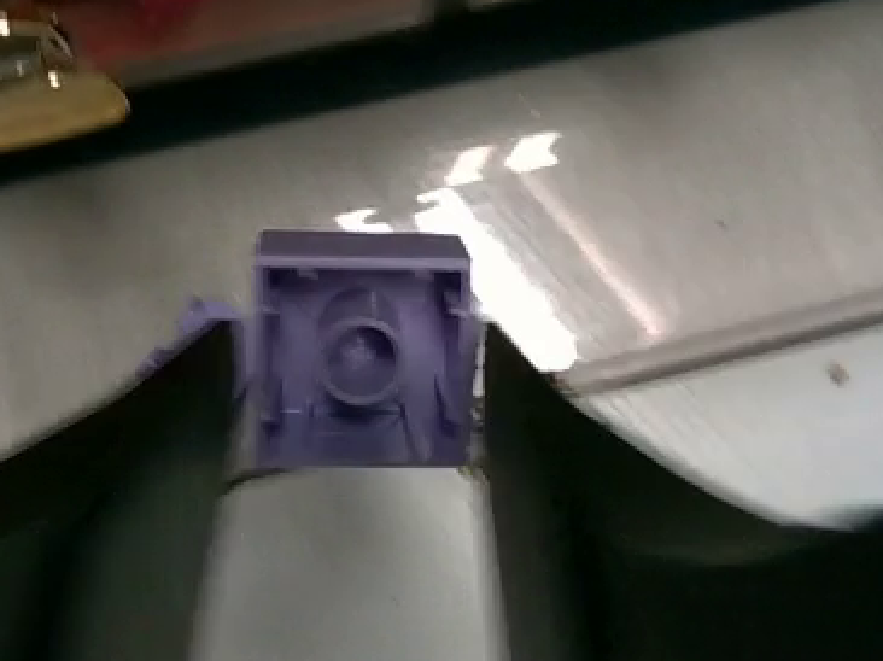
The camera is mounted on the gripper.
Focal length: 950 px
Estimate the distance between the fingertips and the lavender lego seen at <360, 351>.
Roughly 1.4 centimetres.

